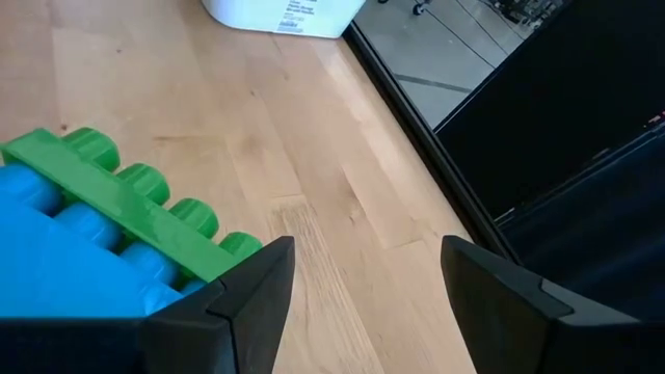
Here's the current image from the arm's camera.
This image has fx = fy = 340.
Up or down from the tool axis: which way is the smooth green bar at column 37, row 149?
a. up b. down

a. up

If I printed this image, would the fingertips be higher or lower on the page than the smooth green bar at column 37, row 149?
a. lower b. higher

a. lower

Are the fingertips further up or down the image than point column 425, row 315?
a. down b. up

b. up

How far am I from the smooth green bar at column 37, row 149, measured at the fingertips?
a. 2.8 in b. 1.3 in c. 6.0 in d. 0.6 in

c. 6.0 in

